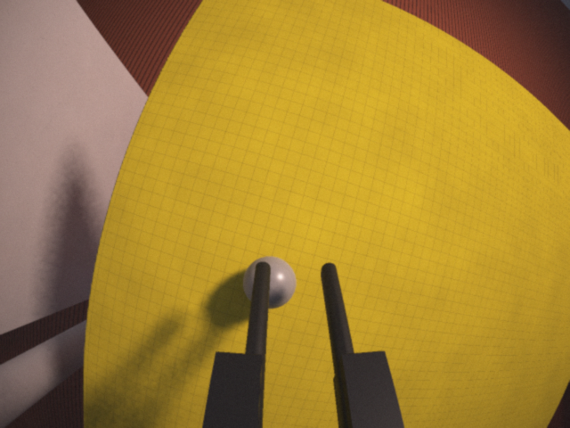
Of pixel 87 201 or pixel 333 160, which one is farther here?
pixel 87 201

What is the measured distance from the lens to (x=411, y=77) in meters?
0.250

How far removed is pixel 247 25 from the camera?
9.25 inches

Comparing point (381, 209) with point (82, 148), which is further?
point (82, 148)

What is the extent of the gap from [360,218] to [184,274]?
156mm

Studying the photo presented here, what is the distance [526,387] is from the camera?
250mm

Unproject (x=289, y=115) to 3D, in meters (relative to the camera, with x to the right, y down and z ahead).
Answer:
(0.004, -0.086, 0.233)

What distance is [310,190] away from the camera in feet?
0.758

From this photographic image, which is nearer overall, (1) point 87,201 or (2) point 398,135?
(2) point 398,135

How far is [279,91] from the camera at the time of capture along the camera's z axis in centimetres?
23.4

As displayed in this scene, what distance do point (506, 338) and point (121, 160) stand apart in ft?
3.347

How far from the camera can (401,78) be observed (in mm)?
248

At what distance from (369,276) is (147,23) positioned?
5.187ft

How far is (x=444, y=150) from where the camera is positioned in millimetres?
248

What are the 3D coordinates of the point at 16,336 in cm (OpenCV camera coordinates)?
(-150.2, 68.5, 91.6)

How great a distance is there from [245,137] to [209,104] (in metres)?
0.046

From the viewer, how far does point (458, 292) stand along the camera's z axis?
0.792 feet
